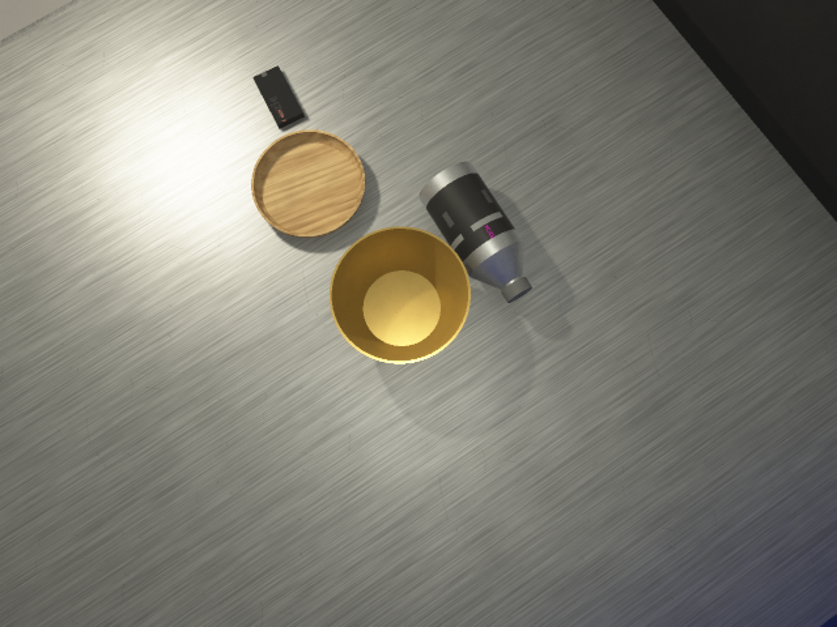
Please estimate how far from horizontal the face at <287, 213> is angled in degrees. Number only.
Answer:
0
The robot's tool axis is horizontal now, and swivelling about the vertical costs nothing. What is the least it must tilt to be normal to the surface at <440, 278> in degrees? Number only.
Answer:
28
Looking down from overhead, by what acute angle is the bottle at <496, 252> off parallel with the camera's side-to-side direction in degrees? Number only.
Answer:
59
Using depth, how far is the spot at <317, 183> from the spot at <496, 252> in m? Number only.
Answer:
0.223
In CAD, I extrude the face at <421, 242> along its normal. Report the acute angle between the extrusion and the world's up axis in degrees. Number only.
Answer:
72
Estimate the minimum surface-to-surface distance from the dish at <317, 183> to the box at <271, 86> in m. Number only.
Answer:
0.021
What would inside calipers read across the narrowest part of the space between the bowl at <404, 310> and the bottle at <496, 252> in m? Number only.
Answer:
0.012
